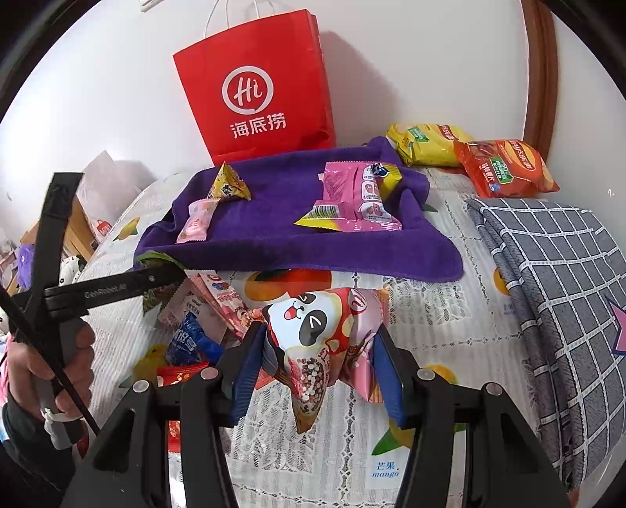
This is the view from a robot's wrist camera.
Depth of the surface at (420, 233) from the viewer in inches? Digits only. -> 7.6
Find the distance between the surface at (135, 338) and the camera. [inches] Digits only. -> 8.1
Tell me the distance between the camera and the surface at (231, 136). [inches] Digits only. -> 13.8
